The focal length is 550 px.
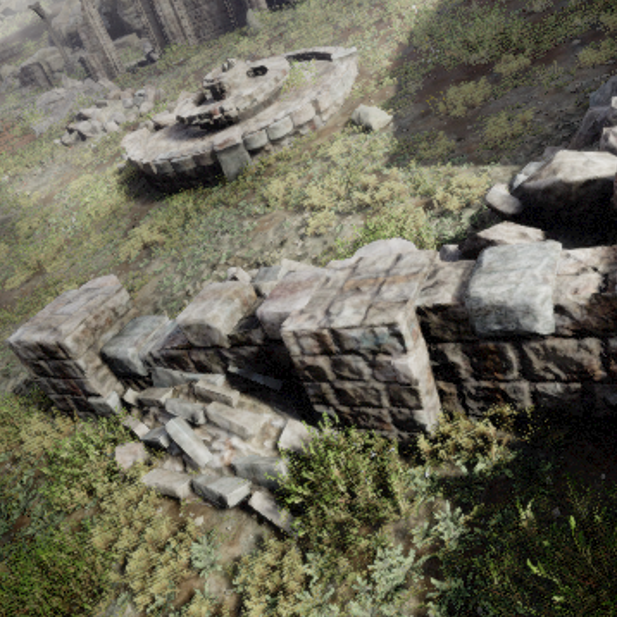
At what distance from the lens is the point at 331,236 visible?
366 inches

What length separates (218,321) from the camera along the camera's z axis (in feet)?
20.4

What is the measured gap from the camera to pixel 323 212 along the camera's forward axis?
31.8 ft

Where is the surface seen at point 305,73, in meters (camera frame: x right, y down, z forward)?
(-0.06, -6.01, 15.10)

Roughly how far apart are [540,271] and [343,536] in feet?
9.94

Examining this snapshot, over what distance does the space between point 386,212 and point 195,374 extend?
4.20 meters

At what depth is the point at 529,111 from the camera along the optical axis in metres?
9.28

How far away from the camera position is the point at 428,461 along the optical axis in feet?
17.3

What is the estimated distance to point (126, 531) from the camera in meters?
6.09

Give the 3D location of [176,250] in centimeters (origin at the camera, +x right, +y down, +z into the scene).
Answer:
(-264, -109, 1124)

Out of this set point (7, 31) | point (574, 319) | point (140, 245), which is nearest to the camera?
point (574, 319)

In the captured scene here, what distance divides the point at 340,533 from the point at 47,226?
13559mm

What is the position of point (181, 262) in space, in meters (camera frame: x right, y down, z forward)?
(-2.42, -0.82, 10.73)

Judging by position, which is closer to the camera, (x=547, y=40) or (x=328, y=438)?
(x=328, y=438)

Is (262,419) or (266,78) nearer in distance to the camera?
(262,419)

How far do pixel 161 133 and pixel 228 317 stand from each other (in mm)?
10673

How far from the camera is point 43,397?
9301 millimetres

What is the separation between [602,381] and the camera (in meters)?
4.71

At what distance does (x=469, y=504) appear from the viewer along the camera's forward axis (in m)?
4.93

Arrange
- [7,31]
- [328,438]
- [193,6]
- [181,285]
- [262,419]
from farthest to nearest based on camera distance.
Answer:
1. [7,31]
2. [193,6]
3. [181,285]
4. [262,419]
5. [328,438]

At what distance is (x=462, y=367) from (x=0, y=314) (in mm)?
10641

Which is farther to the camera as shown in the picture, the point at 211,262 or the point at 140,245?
the point at 140,245

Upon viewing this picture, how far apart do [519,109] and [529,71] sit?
3.94 feet
